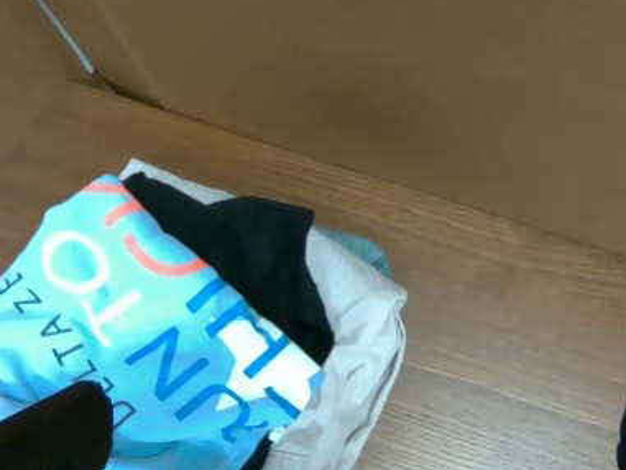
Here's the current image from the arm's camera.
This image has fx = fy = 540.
Input: From the viewpoint of this shot, is the sky-blue T-shirt at pixel (25,344) under 20in away? Reply YES or NO.
Output: YES
Input: Give the depth of the spot at (469,161) relative to the camera. Reply in plain English.
Output: Measured from the camera, the spot at (469,161) is 16.9in away.
Input: distance camera the spot at (577,38)
Reply in plain English.
Output: The depth of the spot at (577,38) is 10.6in.
Input: The spot at (173,288): less than 6.3in from camera? Reply YES or NO.
Output: NO
Input: The spot at (13,294) is how far from the camera? Reply in plain English.
Output: The spot at (13,294) lies at roughly 12.1in from the camera.
